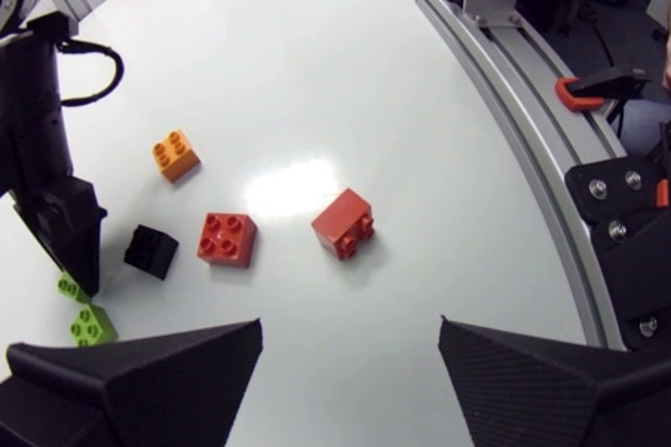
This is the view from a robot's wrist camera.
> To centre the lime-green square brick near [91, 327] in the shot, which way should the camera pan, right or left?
left
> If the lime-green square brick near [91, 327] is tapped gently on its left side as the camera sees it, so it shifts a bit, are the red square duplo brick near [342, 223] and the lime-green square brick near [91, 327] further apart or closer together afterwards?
closer together
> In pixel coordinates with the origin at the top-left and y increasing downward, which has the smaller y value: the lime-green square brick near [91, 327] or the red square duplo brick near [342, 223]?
the red square duplo brick
